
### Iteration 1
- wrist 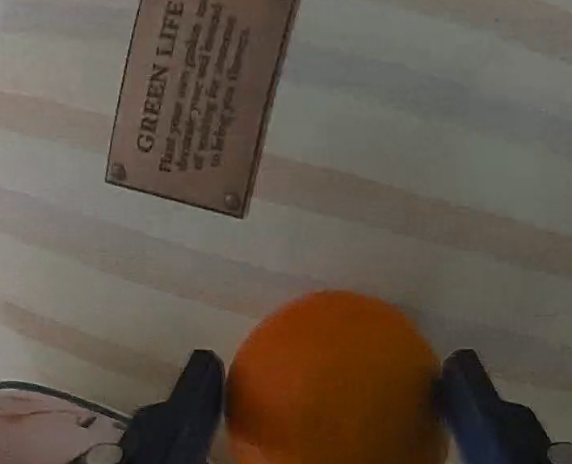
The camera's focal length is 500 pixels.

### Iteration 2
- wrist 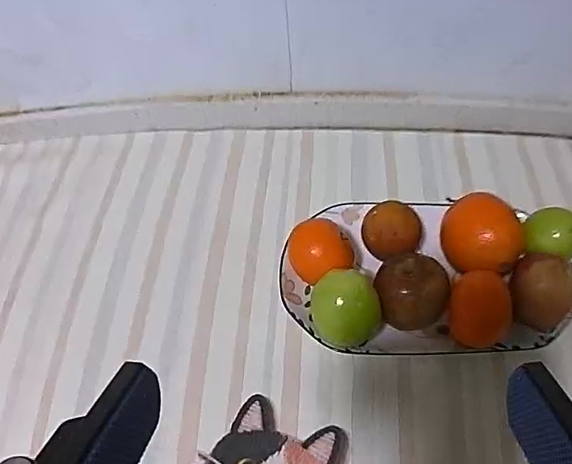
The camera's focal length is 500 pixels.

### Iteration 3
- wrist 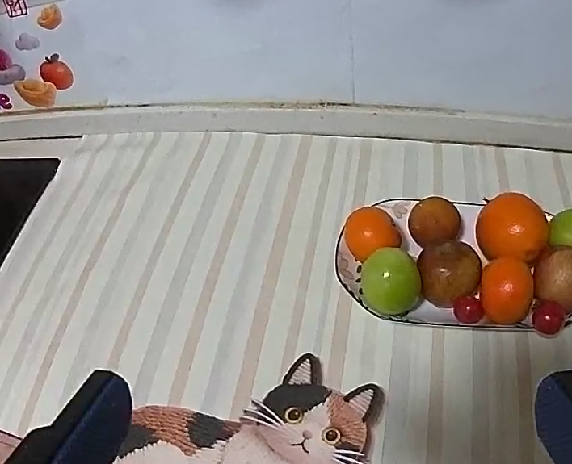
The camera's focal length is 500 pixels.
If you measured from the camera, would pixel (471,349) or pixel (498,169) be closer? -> pixel (471,349)
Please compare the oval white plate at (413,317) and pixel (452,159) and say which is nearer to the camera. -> oval white plate at (413,317)
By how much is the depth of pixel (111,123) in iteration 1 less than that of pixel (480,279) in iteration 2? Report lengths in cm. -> 22.5
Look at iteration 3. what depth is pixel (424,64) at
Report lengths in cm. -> 55.8
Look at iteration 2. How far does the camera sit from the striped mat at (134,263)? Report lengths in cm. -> 47.8
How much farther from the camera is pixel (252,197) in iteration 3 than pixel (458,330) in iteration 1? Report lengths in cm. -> 46.4
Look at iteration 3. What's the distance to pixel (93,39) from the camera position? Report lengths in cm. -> 60.6
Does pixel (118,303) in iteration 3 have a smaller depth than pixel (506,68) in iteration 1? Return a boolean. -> false
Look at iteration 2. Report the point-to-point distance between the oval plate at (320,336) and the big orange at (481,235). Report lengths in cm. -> 15.4
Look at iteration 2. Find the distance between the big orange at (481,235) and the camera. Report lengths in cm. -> 38.2
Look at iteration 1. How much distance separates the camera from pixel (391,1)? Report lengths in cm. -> 11.4
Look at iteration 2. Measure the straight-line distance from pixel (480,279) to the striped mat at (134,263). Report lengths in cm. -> 32.2
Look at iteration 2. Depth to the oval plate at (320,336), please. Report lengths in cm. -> 37.9
